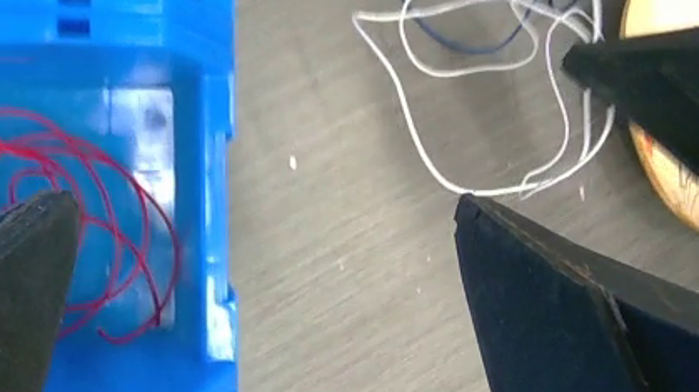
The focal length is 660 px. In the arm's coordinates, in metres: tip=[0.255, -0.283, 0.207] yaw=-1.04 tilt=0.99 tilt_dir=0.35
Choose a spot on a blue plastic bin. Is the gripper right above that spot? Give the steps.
Blue plastic bin: at (102, 30)
Spot straight below the gripper: (170, 196)
Offset right in the image ~ -0.036 m
Offset up in the image ~ 0.058 m
Image right, in the arm's axes = (cos(yaw), sin(yaw)) = (cos(-1.04), sin(-1.04)) = (0.506, -0.862)
Image up, in the arm's axes = (-sin(yaw), cos(yaw)) = (0.862, 0.506)
Move = offset right * image right + offset up * image up = -0.036 * (0.506, -0.862) + 0.058 * (0.862, 0.506) = (0.032, 0.060) m
New position = tip + move = (0.255, -0.283) + (0.032, 0.060) = (0.287, -0.223) m
Distance to move = sqrt(0.032**2 + 0.060**2) = 0.068 m
Lined up (within 0.02 m)? 0.068 >= 0.02, so no
